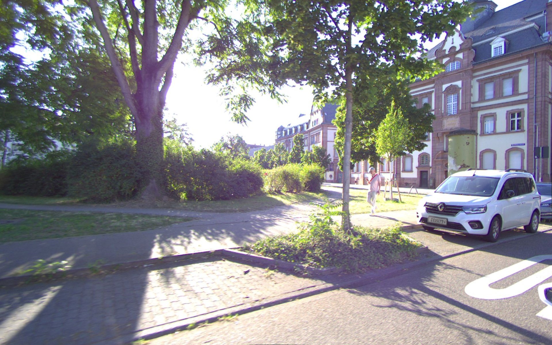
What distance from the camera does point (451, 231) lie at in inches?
301

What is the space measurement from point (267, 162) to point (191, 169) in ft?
186

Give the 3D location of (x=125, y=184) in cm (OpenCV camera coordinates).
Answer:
(-588, 35, 1093)

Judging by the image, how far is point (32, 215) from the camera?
24.3 ft

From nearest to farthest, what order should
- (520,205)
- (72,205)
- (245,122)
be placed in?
1. (520,205)
2. (72,205)
3. (245,122)

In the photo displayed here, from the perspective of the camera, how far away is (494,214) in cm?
739

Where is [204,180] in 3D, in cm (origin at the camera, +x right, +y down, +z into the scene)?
(-324, 27, 1248)

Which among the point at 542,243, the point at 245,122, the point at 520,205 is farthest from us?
the point at 245,122

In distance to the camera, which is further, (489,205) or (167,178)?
(167,178)

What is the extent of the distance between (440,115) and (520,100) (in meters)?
8.46

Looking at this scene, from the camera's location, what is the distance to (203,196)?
11.7 metres

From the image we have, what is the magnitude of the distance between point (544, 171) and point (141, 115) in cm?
4009

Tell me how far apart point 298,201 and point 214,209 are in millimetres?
4801

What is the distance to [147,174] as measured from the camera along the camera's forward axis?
37.1 ft

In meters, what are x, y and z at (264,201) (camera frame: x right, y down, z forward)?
(-0.60, 1.11, 12.36)

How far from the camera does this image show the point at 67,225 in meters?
6.41

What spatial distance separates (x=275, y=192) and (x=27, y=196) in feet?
38.8

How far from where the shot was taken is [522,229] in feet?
27.7

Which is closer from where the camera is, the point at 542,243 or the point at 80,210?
the point at 542,243

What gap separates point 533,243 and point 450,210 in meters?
1.80

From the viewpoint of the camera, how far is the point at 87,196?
11868 mm

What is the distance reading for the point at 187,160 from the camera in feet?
39.9

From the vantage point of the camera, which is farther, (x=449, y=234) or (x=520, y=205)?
(x=520, y=205)
